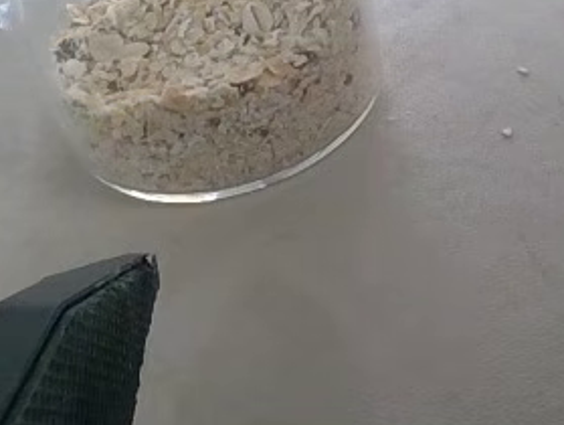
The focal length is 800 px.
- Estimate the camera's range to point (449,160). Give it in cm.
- 13.5 cm
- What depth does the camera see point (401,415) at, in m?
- 0.102 m
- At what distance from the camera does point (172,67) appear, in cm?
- 13.3 cm
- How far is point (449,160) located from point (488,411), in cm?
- 4.9 cm
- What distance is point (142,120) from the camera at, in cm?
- 13.4 cm
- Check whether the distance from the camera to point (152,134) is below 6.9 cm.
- no
